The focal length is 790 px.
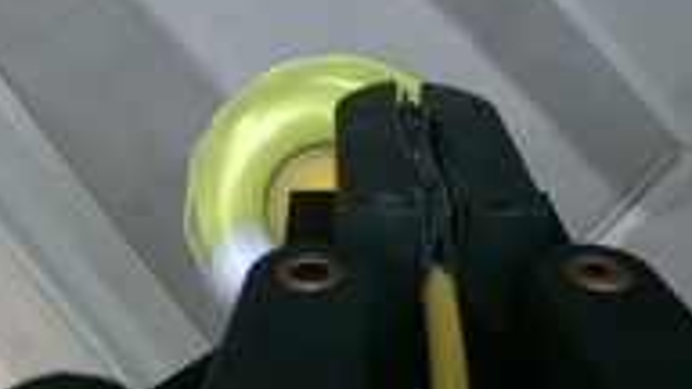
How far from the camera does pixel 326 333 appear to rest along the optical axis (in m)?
0.07

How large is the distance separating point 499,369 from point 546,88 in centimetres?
37.0

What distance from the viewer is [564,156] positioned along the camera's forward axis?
0.43 meters

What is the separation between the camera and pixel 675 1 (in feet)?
1.21

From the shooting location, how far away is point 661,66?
413mm

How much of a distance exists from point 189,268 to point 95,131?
0.285ft

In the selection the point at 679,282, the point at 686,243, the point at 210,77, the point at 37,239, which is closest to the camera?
the point at 37,239

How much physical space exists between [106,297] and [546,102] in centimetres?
25.8

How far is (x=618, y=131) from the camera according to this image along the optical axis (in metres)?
0.44

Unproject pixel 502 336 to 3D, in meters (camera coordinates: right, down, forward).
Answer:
(0.016, 0.015, 0.085)

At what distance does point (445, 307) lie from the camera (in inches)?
3.23

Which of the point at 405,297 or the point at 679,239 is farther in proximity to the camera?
the point at 679,239

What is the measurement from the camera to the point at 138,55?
1.355 ft

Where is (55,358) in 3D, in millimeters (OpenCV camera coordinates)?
(-146, 82, 406)

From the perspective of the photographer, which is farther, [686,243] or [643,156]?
[643,156]

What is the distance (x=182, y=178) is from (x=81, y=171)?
0.05 metres

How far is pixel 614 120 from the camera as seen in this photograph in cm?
43.6

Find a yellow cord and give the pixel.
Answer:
(452, 387)
